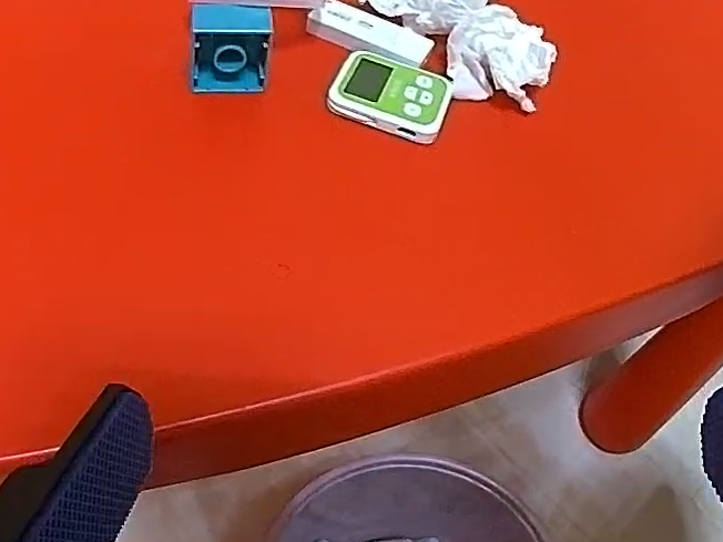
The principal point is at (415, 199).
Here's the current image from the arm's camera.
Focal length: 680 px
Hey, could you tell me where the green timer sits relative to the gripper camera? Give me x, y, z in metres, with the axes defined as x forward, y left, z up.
(0.277, 0.017, 0.046)
